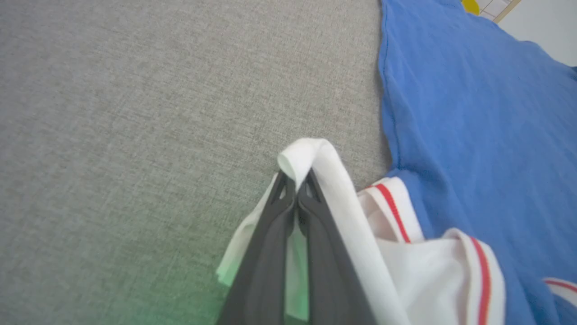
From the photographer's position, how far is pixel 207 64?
0.413ft

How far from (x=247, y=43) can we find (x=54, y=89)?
105 mm

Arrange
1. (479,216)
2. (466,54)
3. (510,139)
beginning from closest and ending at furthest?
(479,216) → (510,139) → (466,54)

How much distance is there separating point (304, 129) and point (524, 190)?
0.139m

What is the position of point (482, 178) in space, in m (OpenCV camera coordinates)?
(0.113, 0.015, 0.125)

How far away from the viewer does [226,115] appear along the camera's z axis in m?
0.115

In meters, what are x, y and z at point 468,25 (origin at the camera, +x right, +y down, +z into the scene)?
(0.183, -0.132, 0.216)

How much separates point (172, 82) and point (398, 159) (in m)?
0.127

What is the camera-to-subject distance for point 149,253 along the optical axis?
0.085m

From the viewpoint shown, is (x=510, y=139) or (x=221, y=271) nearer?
(x=221, y=271)

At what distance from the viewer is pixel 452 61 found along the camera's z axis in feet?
0.555

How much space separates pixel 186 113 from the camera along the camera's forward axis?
0.111 meters

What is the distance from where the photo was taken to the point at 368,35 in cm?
17.2

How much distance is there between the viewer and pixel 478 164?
128 mm

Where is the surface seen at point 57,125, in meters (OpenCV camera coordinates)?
(-0.108, -0.013, 0.096)

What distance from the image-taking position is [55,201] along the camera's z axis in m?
0.085

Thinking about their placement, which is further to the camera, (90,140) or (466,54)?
(466,54)

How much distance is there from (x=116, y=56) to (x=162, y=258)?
0.360ft

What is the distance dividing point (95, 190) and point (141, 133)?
0.030m

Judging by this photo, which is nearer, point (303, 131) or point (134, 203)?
point (134, 203)

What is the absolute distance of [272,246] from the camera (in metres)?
0.064

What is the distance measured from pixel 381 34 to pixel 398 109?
0.292 feet

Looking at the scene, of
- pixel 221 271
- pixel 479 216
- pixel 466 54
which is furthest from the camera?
pixel 466 54
